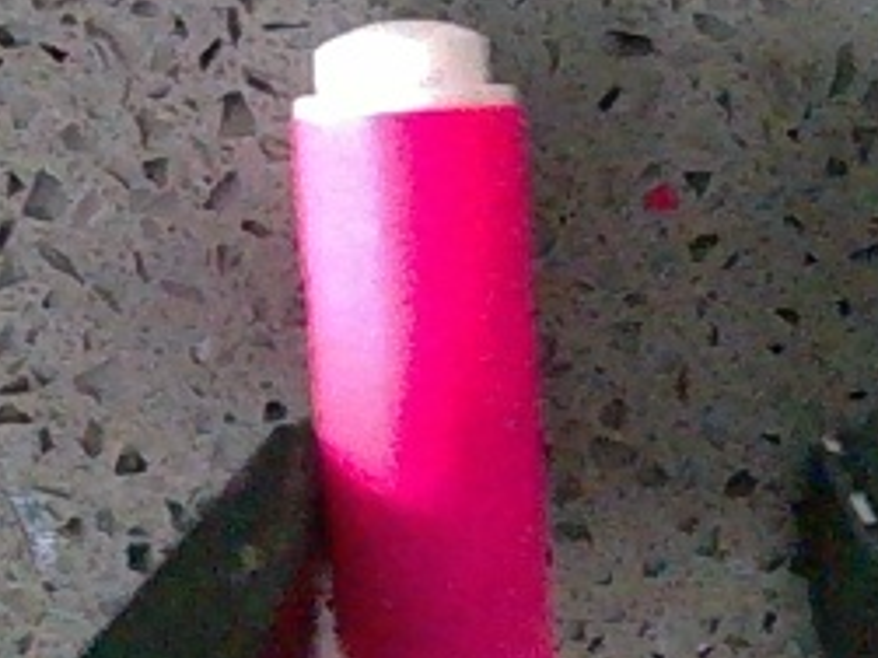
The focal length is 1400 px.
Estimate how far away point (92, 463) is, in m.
0.102
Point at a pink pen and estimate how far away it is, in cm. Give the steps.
Position in the image: (407, 138)
Endpoints: (326, 513), (542, 500)
Size in the image = √((542 - 326)² + (513 - 500)²) = 216 px
Real size ≈ 1.3 cm
Distance = focal length · real size / size in the image = 1400 · 1.3 / 216 = 8.4 cm
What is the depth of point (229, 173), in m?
0.100
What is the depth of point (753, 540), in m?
0.100
